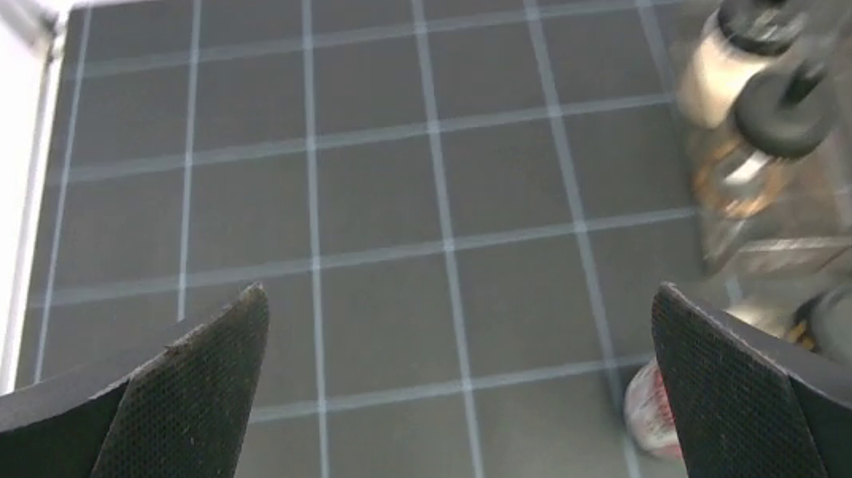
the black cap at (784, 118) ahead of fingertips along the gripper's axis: 9 inches.
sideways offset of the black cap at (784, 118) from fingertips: Right by 8 inches.
